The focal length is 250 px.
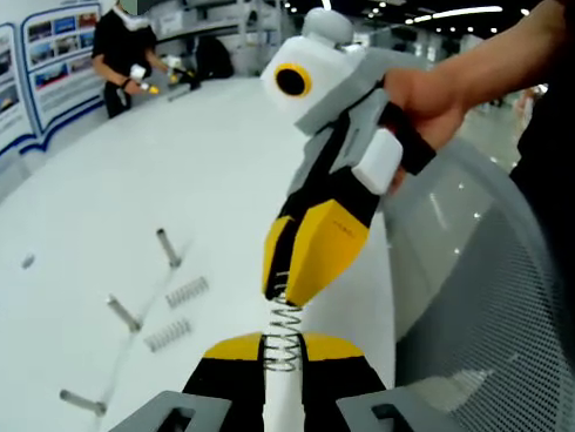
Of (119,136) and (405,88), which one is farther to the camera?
(119,136)

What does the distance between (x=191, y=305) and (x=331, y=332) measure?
0.153 m

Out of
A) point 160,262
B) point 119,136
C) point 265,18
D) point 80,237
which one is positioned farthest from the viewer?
point 265,18

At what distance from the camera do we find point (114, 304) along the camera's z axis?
0.608 ft

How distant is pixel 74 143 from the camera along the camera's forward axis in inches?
30.39

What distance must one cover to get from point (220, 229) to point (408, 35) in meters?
6.211

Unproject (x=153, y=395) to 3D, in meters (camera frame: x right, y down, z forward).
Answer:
(-0.125, 0.171, 0.165)

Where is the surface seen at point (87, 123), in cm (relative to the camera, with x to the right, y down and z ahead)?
(-189.8, -89.2, 168.8)

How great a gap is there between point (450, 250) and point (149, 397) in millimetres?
359

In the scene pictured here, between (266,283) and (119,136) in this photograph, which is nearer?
(266,283)

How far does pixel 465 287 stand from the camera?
214 mm

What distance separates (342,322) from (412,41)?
6236 millimetres

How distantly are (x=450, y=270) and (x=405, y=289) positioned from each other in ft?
0.220

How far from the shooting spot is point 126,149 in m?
0.616

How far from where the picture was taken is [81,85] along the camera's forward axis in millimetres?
1472

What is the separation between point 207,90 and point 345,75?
4.352 feet

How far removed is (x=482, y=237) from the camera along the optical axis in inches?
8.27

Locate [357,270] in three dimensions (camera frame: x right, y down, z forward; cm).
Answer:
(8.5, 6.6, 28.8)

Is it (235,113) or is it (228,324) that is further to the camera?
(235,113)

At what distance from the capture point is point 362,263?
0.296m

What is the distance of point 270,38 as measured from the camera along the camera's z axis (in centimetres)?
264.2

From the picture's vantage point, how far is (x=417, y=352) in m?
0.224

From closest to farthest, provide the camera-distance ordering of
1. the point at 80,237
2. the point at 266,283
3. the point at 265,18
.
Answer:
the point at 266,283 < the point at 80,237 < the point at 265,18
